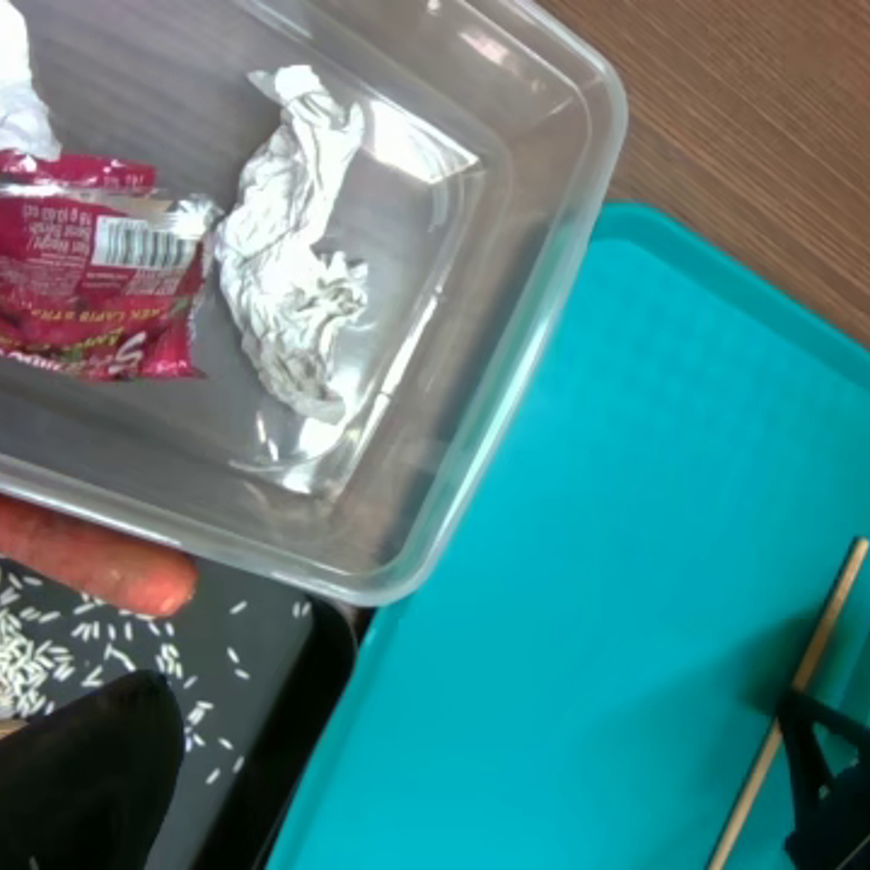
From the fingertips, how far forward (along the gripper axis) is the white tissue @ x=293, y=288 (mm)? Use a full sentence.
Along the tool axis, the white tissue @ x=293, y=288 sits beyond the tool tip by 207 mm.
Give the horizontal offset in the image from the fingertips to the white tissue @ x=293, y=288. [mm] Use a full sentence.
Seen from the wrist camera, the white tissue @ x=293, y=288 is offset from the fingertips by 94 mm to the left.
